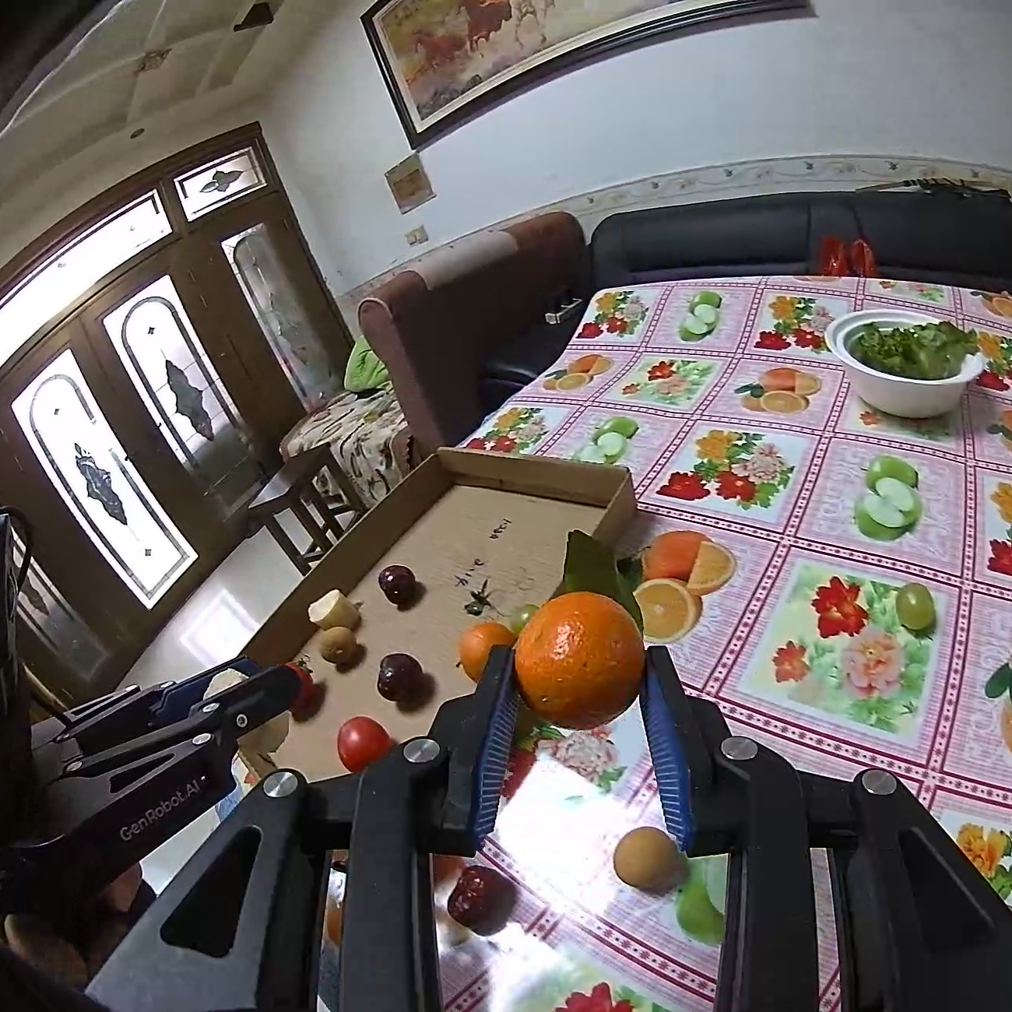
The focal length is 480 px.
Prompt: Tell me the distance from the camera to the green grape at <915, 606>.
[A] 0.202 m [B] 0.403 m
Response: [A] 0.202 m

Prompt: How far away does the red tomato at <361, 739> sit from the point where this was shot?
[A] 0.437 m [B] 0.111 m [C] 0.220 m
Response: [C] 0.220 m

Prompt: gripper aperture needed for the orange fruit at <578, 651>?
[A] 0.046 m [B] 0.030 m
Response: [B] 0.030 m

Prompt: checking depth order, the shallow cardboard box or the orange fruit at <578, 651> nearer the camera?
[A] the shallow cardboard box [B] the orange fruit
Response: [B] the orange fruit

